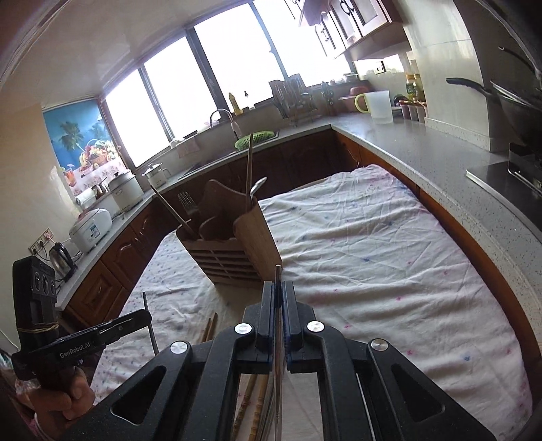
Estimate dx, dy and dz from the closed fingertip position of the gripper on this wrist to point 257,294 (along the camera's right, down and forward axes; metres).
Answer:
(-0.030, 0.062, 0.192)

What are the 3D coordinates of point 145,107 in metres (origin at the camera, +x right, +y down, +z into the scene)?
(-1.296, -1.249, 1.511)

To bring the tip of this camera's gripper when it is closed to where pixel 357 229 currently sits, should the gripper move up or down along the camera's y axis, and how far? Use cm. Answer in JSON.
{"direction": "up", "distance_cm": 4.2}

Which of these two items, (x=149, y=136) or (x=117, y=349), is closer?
(x=117, y=349)

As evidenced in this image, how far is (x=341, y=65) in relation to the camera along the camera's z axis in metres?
1.315

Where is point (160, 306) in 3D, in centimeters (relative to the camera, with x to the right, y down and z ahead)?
(-24.3, 15.6, 37.3)

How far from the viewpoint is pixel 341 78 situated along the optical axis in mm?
1328

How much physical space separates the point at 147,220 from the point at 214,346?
1495 mm

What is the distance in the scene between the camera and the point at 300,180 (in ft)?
4.142

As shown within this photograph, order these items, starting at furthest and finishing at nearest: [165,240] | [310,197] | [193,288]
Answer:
[165,240] > [310,197] > [193,288]

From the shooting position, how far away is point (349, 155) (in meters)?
0.929

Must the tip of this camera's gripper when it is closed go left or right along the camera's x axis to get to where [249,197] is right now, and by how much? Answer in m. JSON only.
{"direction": "left", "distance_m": 0.037}

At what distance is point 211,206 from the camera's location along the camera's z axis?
0.328 meters

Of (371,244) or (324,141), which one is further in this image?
(324,141)

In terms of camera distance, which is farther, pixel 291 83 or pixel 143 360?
pixel 291 83

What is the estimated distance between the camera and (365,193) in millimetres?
438

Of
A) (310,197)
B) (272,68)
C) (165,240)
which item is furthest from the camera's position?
(272,68)

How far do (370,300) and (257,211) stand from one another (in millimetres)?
194

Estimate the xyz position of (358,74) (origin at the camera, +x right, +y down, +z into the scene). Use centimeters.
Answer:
(71.0, -134.1, 129.8)

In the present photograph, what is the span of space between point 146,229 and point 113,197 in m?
0.437

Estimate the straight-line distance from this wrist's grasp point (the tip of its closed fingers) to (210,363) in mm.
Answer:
79

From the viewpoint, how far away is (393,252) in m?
0.282

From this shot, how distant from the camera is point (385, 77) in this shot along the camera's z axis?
97.1 centimetres

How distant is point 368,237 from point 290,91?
1397 mm

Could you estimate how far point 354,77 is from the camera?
4.161 ft

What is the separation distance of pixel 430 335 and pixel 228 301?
0.300 m

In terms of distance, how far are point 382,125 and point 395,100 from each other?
38.0 cm
